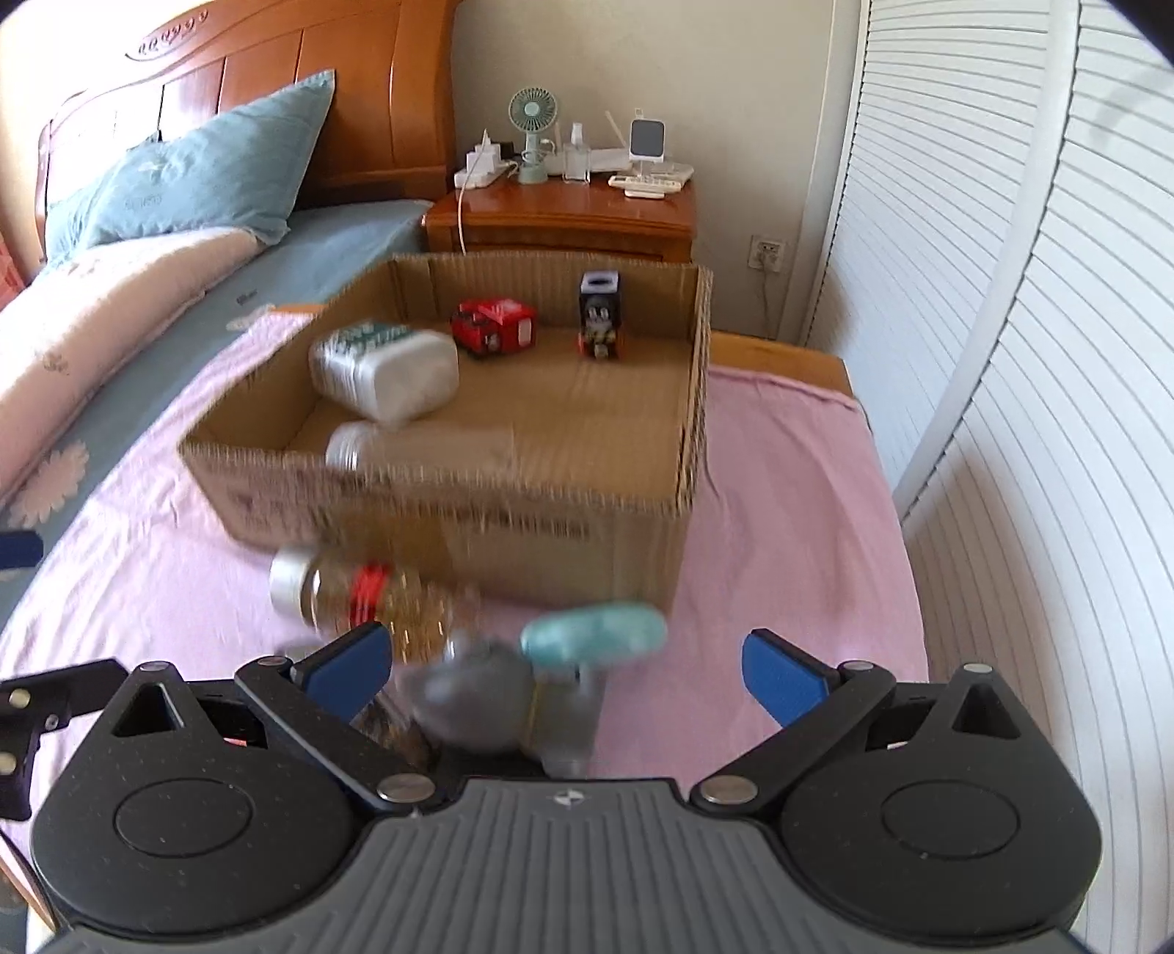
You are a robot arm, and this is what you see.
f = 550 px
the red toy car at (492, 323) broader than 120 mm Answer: no
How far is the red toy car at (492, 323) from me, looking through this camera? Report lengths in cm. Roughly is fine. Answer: about 36 cm
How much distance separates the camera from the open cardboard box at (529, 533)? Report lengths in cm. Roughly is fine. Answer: about 21 cm
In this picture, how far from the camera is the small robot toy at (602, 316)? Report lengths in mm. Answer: about 345 mm
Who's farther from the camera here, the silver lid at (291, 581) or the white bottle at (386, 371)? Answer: the white bottle
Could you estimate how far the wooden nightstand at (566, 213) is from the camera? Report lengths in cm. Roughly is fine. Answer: about 82 cm
